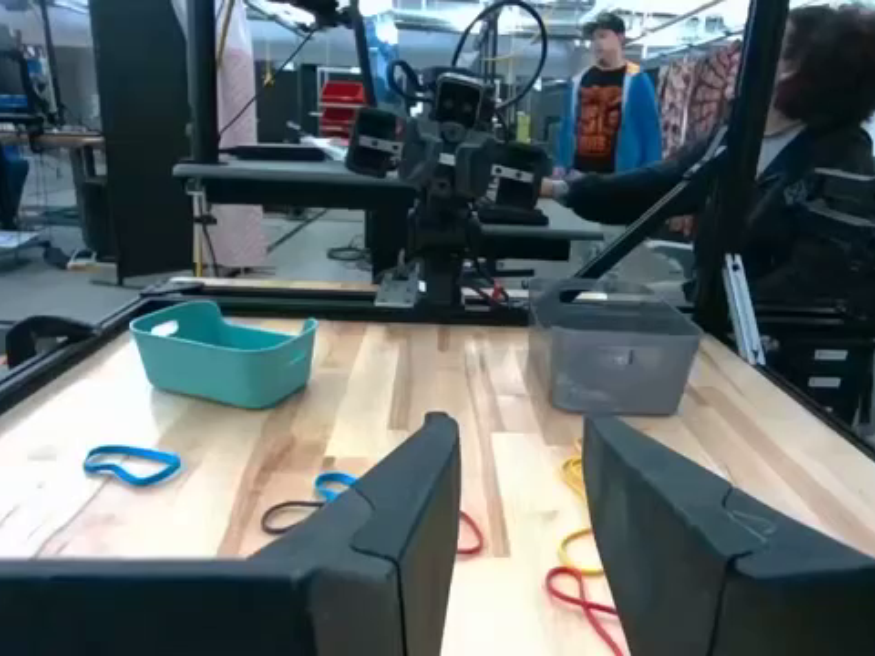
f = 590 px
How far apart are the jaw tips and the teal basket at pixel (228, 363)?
43.5 cm, roughly.
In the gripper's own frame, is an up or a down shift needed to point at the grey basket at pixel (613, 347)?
It's down in the gripper's frame.
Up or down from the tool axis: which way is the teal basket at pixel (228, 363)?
Move down.
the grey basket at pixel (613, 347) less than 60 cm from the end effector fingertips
yes
